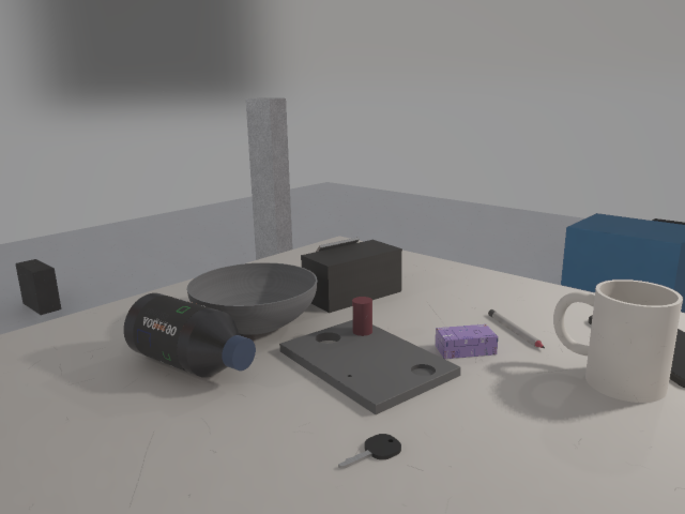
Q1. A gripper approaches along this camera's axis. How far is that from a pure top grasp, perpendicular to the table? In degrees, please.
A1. 73

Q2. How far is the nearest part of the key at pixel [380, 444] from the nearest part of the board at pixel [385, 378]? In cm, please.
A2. 3.2

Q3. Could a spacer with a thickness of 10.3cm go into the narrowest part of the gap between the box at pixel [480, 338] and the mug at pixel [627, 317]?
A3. No

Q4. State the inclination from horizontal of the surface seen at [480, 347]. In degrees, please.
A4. 90

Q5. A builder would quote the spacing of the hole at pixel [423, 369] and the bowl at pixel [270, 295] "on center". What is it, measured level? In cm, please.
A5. 22.3

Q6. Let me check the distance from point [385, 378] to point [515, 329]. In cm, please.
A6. 18.5

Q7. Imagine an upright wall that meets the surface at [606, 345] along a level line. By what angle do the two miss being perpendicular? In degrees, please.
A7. 90

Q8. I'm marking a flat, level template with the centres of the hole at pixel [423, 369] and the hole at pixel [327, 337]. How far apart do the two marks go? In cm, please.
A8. 11.7

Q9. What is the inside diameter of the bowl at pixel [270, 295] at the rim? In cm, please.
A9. 14.3

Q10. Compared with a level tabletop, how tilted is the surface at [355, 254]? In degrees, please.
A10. 2

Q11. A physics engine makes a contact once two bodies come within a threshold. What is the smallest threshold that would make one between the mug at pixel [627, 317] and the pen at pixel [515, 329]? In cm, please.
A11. 3.1

